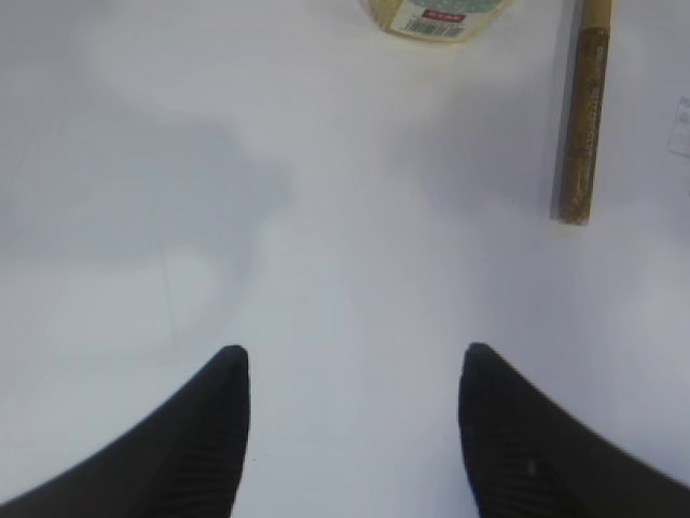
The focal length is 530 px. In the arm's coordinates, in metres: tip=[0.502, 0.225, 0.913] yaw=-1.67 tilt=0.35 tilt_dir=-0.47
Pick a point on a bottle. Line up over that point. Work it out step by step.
Bottle: at (429, 21)
Going straight down, the gripper lands at: (313, 293)
Gap right in the picture ≈ 0.048 m
Gap up in the picture ≈ 0.123 m
Picture right, in the arm's axes = (cos(yaw), sin(yaw)) = (cos(-1.67), sin(-1.67)) = (-0.099, -0.995)
Picture up, in the arm's axes = (-sin(yaw), cos(yaw)) = (0.995, -0.099)
Move = gap right × picture right + gap up × picture up = 0.048 × (-0.099, -0.995) + 0.123 × (0.995, -0.099) = (0.118, -0.060) m
New position = tip + move = (0.502, 0.225) + (0.118, -0.060) = (0.620, 0.165) m
Length of the move = √(0.118² + (-0.060)²) = 0.132 m
Lined up already (within 0.02 m)? 0.132 ≥ 0.02, so no
